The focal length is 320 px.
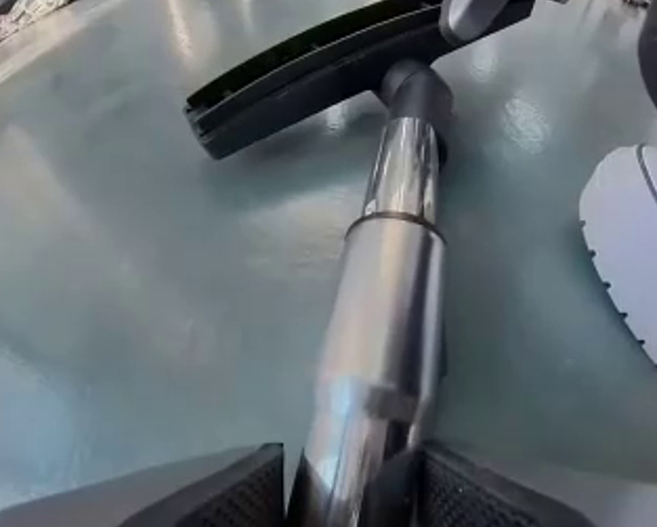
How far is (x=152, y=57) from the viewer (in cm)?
29.9

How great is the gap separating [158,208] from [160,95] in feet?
0.469

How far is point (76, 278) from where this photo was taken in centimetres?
14.7

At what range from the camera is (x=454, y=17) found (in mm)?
150

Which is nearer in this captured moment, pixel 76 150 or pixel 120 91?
pixel 76 150

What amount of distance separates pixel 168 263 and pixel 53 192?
13.1 cm

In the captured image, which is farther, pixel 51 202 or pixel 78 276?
pixel 51 202

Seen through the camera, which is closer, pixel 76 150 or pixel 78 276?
pixel 78 276

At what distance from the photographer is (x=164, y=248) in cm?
15.2

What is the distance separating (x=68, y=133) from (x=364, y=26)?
0.824 feet

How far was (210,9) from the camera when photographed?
0.391 m

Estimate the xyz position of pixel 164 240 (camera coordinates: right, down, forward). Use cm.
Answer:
(-8.4, -1.3, 15.5)

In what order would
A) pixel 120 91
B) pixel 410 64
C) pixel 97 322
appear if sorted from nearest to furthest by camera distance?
pixel 97 322, pixel 410 64, pixel 120 91

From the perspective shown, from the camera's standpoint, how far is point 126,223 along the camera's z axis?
162mm

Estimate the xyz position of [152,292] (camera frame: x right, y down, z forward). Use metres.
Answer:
(-0.083, 0.013, 0.139)

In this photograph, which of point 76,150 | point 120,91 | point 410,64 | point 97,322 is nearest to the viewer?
point 97,322

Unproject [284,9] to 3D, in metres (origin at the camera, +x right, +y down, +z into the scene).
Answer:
(-0.059, -0.328, 0.355)

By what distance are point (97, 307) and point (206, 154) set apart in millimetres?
110

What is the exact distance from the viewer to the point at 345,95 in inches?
7.07

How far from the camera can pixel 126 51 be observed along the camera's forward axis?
325 mm

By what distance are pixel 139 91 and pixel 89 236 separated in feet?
0.560

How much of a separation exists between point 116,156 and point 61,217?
56 millimetres

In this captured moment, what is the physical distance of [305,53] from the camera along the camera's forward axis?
155mm
